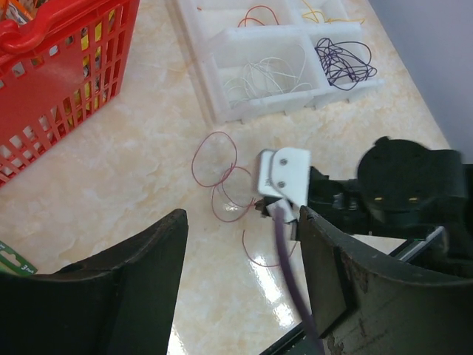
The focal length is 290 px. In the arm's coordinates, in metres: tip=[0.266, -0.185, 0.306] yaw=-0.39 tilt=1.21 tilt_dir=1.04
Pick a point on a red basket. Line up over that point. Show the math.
Red basket: at (63, 62)
Going straight down, the gripper lands at: (174, 250)
Error right in the picture ~ -0.129 m
Error up in the picture ~ 0.145 m
Picture right, in the arm's axes = (cos(yaw), sin(yaw)) = (cos(-0.39), sin(-0.39)) = (0.925, -0.380)
Picture up, in the arm's axes = (-sin(yaw), cos(yaw)) = (0.380, 0.925)
Move = error right * picture right + error up * picture up = -0.129 * (0.925, -0.380) + 0.145 * (0.380, 0.925) = (-0.064, 0.183) m
New position = tip + move = (0.266, -0.185) + (-0.064, 0.183) = (0.202, -0.002) m
Length of the move = sqrt((-0.064)**2 + 0.183**2) = 0.194 m
Lined up before the move (within 0.02 m)? 0.194 >= 0.02, so no
